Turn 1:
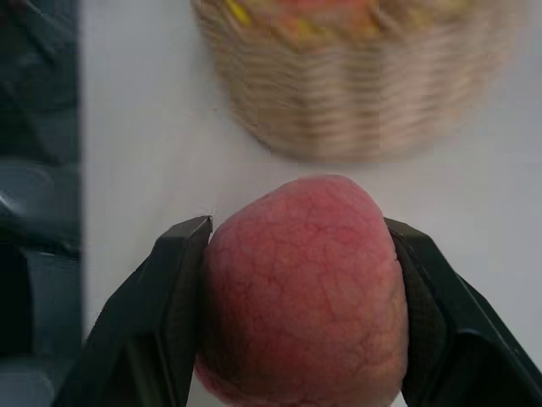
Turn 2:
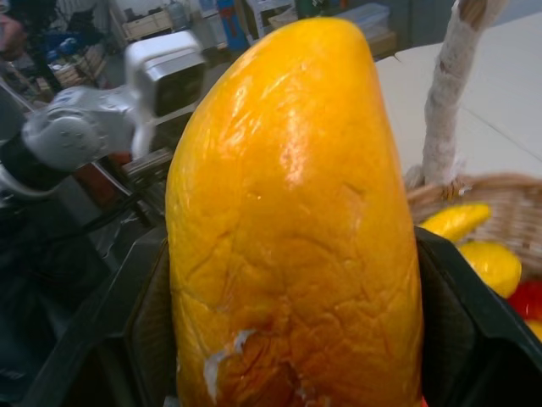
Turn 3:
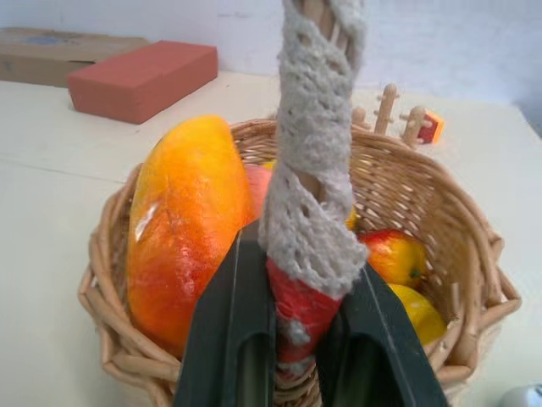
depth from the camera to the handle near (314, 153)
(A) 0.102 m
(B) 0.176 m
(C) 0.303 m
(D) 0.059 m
D
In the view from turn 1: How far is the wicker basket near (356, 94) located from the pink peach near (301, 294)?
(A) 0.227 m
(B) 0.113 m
B
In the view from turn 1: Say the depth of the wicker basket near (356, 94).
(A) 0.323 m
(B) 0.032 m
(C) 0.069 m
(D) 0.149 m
D
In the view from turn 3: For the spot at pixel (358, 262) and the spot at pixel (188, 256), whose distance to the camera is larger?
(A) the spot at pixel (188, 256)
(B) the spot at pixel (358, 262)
A
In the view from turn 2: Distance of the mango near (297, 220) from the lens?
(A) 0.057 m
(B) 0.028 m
A
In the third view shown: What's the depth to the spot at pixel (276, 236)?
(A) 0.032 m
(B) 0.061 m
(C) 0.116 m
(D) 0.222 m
B
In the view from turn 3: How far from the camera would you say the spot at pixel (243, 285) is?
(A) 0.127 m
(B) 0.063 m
B
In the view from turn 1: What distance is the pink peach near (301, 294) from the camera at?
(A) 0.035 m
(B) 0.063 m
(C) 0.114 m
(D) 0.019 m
B
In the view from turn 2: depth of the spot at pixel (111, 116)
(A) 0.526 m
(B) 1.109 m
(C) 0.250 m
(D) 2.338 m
C
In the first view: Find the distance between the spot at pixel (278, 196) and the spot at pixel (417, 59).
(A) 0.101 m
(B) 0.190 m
A
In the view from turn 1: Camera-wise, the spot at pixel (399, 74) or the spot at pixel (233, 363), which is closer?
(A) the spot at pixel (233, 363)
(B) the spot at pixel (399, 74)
A
